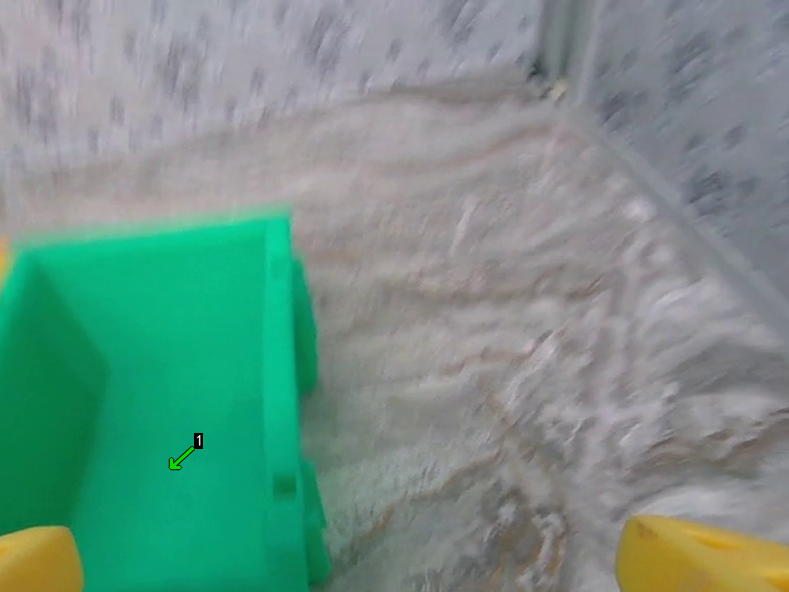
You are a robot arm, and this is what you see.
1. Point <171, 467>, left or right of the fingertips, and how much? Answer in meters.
Left: 0.077 meters
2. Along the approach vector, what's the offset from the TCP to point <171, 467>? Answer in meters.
0.129 meters
